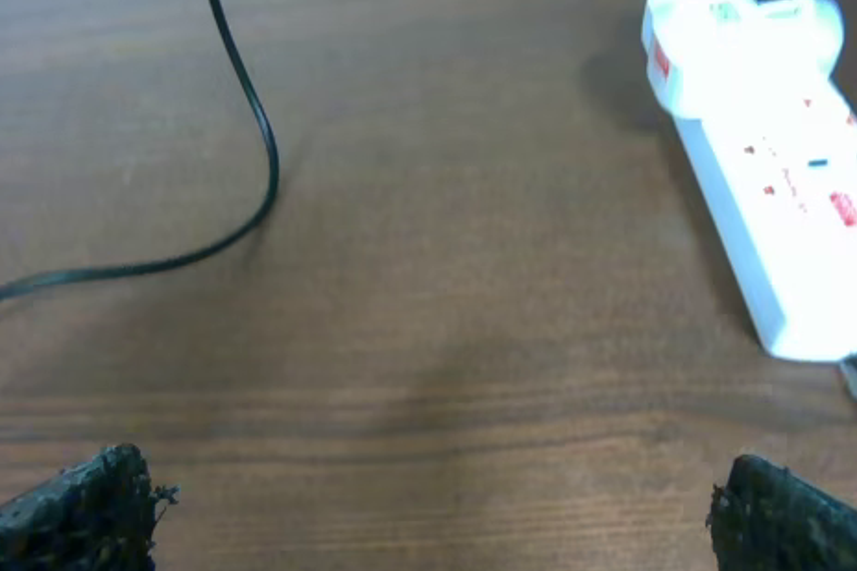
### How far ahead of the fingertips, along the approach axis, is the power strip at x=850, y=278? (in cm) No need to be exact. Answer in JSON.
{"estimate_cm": 11}

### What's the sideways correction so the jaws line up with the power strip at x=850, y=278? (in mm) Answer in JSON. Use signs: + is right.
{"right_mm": 135}

